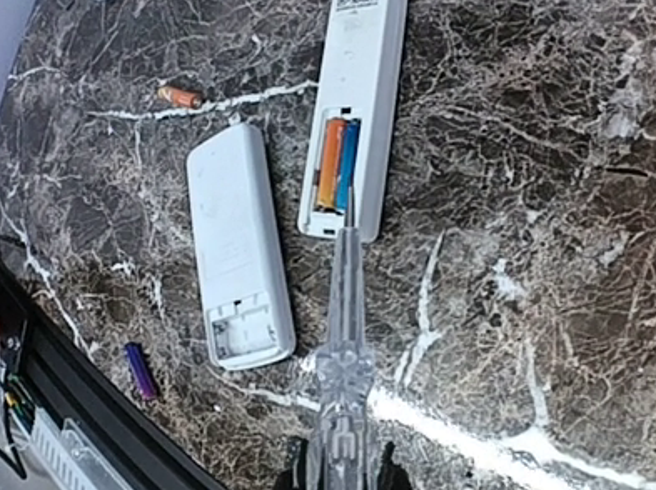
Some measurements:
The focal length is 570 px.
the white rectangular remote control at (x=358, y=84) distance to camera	26.0 centimetres
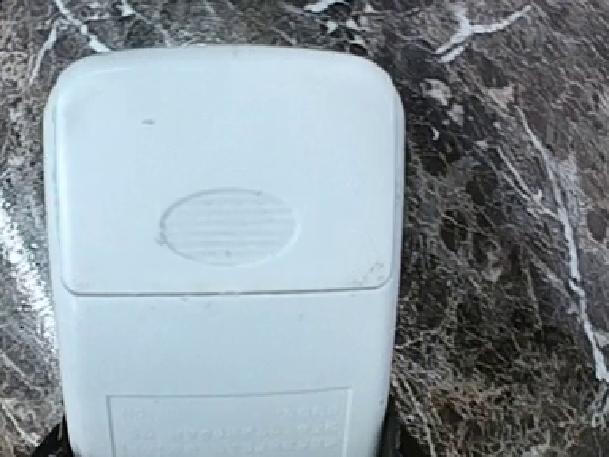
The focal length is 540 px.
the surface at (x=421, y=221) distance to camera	25.6 centimetres
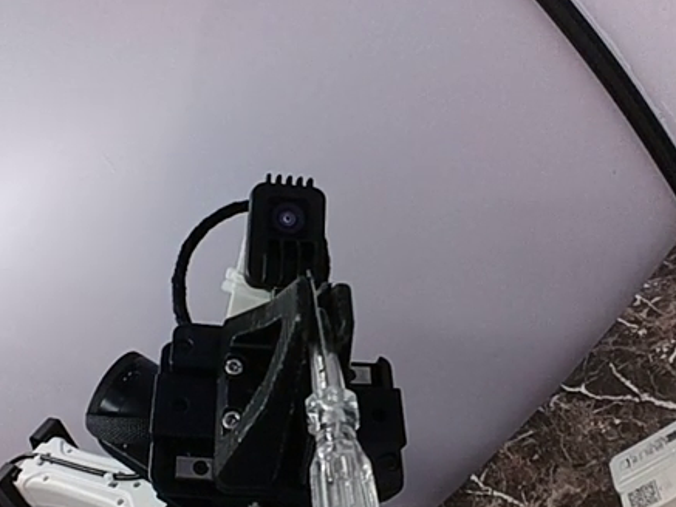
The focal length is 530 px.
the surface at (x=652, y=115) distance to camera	66.8 centimetres
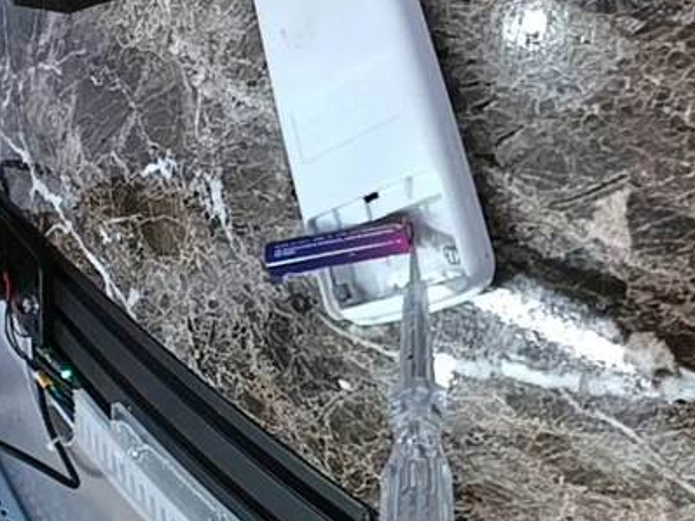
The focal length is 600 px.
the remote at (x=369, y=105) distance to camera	16.0 centimetres
